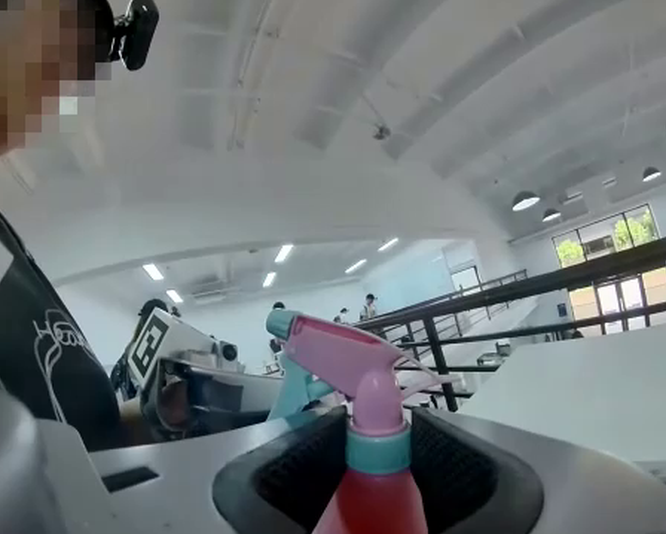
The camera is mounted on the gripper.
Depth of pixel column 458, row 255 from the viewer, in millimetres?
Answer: 5202 millimetres.
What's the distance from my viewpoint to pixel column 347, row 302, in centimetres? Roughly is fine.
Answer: 684 centimetres.
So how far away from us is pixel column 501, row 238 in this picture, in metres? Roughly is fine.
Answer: 5.31 metres.
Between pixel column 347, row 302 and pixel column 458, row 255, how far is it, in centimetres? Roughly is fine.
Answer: 354 centimetres.
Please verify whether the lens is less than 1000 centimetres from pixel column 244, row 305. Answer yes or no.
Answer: Yes.
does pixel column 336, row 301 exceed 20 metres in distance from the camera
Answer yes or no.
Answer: No.
